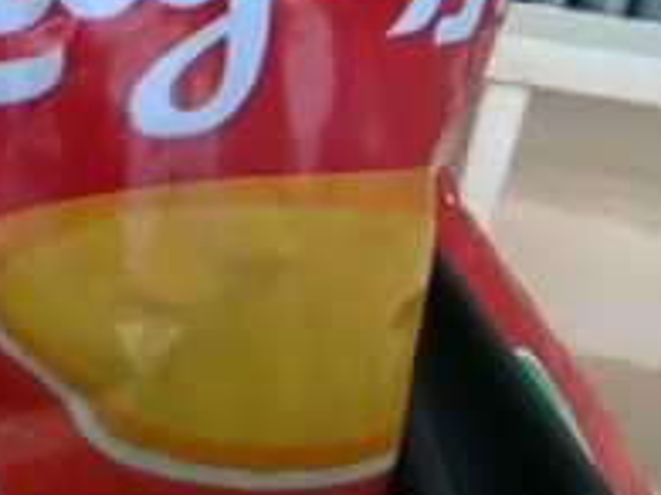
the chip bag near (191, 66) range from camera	6 cm
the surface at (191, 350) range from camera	7 cm
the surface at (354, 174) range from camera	7 cm
